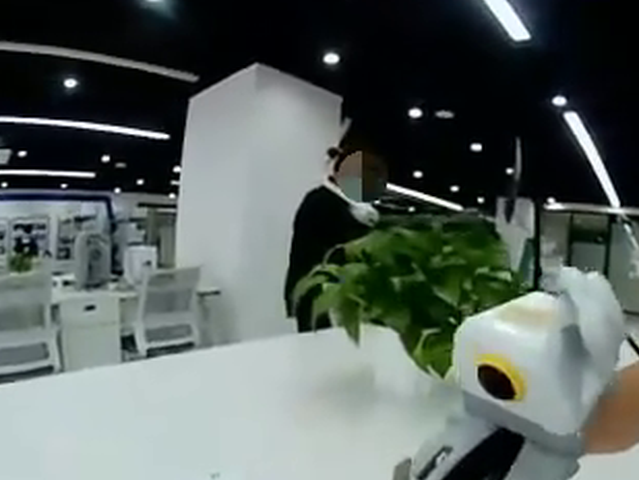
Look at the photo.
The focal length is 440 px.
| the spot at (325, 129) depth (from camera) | 3.90 meters. |
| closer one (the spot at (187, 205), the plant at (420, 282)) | The plant at (420, 282). |
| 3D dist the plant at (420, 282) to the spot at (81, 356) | 2.30 meters. |
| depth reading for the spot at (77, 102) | 4.23 meters. |
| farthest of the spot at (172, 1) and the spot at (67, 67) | The spot at (67, 67). |
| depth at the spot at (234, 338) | 3.19 meters. |
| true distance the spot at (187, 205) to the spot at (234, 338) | 1.30 meters. |
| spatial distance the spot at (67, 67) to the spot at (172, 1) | 1.50 meters. |
